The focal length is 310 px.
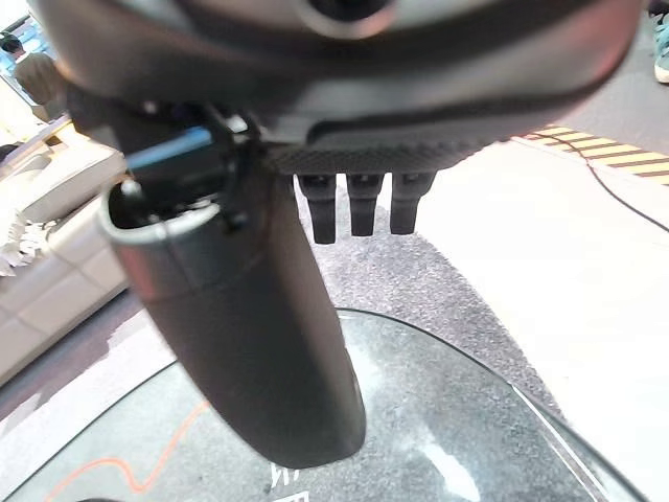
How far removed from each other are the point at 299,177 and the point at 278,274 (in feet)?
0.136

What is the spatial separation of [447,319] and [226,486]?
1.628 ft

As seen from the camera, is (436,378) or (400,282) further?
(400,282)

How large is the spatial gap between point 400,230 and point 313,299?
0.080 metres

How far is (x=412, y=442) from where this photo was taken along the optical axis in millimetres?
169

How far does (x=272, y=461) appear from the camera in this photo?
7.9 cm

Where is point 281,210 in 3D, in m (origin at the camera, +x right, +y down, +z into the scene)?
(-0.011, -0.010, 0.063)

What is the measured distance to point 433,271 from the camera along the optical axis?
27.53 inches

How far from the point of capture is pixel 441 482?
6.02 inches

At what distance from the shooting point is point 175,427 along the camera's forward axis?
261 mm

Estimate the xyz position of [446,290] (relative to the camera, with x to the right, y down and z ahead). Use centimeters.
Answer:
(23.1, 6.0, 65.2)

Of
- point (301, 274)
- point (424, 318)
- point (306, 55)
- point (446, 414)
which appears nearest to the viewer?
point (306, 55)

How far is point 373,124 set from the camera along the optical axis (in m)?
0.053

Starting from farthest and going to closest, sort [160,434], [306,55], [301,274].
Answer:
[160,434], [301,274], [306,55]

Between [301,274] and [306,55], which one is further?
[301,274]

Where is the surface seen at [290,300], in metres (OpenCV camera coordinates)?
(-0.009, 0.008, 0.064)

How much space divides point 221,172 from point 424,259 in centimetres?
71.8

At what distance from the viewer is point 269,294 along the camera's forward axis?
6.1 centimetres

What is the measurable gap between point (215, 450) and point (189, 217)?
0.766 ft

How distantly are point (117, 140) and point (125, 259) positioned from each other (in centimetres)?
2.0

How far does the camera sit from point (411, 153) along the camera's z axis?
62 millimetres

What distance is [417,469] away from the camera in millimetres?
160
